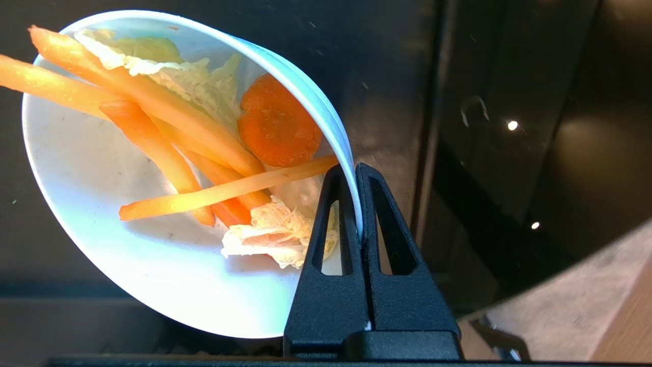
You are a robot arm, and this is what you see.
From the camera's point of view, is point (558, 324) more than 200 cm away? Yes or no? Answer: no
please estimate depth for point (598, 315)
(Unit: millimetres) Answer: 828
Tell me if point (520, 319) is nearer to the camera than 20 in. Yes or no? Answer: no
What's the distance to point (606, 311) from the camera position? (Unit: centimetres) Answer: 82
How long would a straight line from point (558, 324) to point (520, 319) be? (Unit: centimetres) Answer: 10
